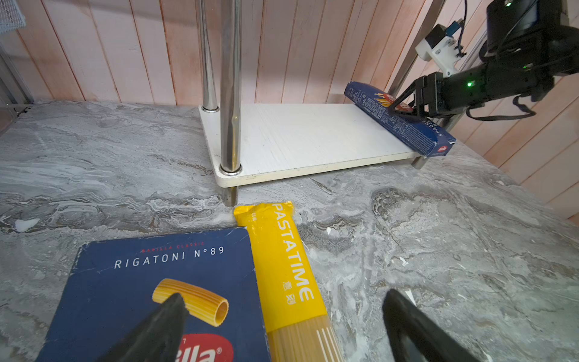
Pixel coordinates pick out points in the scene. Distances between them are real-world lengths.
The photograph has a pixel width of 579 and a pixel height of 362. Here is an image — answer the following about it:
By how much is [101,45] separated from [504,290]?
0.821 metres

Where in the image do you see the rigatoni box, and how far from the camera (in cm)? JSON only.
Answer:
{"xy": [125, 282], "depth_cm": 16.1}

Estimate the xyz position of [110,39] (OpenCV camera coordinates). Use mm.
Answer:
(-348, -277, 406)

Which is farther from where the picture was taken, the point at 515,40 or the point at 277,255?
the point at 515,40

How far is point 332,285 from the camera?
0.260 metres

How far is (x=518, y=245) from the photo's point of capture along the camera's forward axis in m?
0.379

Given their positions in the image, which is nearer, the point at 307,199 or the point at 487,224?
the point at 307,199

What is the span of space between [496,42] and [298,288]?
0.418m

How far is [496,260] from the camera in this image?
1.127 ft

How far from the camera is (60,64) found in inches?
16.07

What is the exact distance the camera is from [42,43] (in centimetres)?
38.3

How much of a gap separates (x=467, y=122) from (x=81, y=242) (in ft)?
3.410

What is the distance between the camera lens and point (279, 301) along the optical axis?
0.206 meters

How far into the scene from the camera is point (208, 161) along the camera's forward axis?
0.373m

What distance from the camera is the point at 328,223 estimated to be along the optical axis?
1.070 ft

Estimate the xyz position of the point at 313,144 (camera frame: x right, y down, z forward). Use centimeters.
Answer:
(5.1, -6.9, 35.5)

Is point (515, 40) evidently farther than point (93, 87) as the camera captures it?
No

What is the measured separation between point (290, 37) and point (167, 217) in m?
0.471
